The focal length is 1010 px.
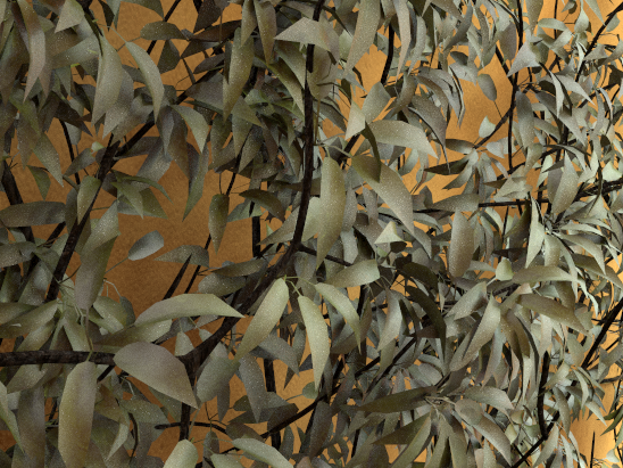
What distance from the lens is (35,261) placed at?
3.33 feet

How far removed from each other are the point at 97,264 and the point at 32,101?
202mm

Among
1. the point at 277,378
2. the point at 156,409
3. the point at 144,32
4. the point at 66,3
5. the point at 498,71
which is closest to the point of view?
the point at 66,3

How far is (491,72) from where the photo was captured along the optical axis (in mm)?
1898

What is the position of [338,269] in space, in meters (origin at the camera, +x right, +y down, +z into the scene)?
(0.03, 0.04, 1.16)

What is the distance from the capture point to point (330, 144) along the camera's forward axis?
1267 millimetres

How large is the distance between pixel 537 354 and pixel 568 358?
84 centimetres

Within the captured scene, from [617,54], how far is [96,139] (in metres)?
0.67

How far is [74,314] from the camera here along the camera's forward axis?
3.38 feet

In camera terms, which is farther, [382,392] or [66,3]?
[382,392]

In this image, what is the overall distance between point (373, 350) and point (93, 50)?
620mm

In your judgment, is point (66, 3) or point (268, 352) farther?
point (268, 352)

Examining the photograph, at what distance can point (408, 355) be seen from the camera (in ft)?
3.89

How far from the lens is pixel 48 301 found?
988 mm

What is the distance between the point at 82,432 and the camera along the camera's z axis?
26.5 inches

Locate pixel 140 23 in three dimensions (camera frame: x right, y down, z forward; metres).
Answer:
(-0.22, -0.27, 1.28)

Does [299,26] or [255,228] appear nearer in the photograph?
[299,26]

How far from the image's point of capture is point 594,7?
0.99 meters

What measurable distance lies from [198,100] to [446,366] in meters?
0.45

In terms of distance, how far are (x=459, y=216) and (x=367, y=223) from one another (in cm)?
13

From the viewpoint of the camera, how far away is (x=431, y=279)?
35.0 inches

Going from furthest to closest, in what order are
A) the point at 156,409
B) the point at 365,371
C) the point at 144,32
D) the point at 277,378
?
the point at 277,378 > the point at 365,371 > the point at 156,409 > the point at 144,32

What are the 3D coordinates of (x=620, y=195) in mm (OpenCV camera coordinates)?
(434, -54, 1399)
